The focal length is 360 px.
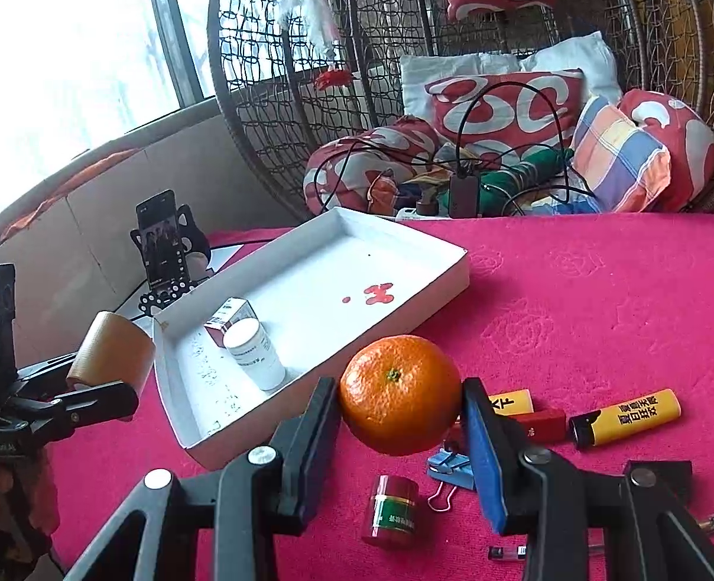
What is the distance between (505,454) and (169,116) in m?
0.87

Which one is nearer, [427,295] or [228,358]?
[427,295]

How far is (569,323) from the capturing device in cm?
26.5

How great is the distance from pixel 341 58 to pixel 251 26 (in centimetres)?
27.2

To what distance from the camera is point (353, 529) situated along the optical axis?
0.637 ft

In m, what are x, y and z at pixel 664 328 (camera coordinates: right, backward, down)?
(0.248, -0.217, 0.031)

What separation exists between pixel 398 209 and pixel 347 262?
172 mm

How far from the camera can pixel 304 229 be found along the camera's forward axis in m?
0.50

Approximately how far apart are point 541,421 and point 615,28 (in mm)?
927

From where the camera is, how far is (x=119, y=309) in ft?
1.91

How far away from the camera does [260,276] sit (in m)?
0.49

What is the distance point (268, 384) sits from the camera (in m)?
0.31

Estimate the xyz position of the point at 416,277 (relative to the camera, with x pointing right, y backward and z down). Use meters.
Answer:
(0.064, -0.385, -0.014)

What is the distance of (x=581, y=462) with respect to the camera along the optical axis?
6.82 inches

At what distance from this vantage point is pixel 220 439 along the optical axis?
0.24 m

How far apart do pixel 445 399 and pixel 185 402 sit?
1.039ft

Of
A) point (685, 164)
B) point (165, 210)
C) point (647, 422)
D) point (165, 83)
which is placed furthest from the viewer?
point (165, 83)

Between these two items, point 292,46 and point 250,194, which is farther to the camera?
point 250,194

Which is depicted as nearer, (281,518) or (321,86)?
(281,518)

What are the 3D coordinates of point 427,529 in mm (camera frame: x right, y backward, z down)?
(38, -180, 142)

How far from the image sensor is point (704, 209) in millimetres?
299

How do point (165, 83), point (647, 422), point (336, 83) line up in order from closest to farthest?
point (647, 422)
point (336, 83)
point (165, 83)

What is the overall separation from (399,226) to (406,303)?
0.14 m
